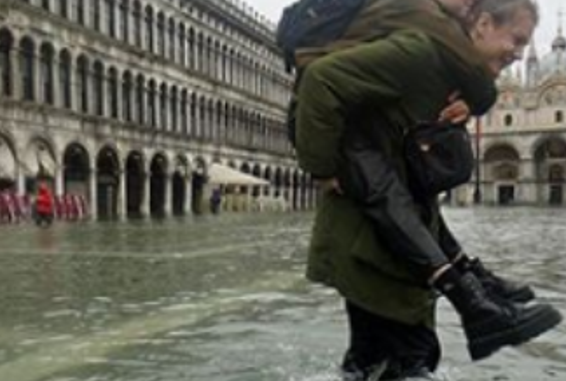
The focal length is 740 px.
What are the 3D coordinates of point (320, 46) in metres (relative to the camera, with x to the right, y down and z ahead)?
(0.16, -0.62, 3.15)

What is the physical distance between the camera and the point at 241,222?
80.4 feet

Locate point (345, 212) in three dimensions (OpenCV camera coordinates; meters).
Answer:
(0.26, 0.09, 3.04)

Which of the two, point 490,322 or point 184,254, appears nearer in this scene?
point 490,322

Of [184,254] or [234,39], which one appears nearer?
[184,254]

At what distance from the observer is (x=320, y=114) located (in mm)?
2882

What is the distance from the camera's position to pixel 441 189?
3.05 meters

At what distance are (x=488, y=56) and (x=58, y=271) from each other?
663 centimetres

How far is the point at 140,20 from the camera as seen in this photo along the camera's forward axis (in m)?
37.3

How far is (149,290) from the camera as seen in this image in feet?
22.7

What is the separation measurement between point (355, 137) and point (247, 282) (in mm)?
4751

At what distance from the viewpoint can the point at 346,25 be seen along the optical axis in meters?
3.14

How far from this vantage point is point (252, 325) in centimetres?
507

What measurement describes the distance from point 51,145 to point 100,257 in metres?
21.0

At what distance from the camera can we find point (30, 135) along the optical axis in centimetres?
2893

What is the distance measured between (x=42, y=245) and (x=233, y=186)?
32.6 m

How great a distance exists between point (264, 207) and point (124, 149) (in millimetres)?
14269

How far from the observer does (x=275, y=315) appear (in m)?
5.48

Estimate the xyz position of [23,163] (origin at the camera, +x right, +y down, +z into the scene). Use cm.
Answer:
(-935, -99, 2824)

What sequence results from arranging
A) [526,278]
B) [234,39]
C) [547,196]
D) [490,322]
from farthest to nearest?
[547,196] > [234,39] > [526,278] > [490,322]

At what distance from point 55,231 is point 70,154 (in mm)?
15194

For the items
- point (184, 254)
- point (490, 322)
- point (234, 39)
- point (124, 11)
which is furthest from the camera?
point (234, 39)

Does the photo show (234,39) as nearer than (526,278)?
No
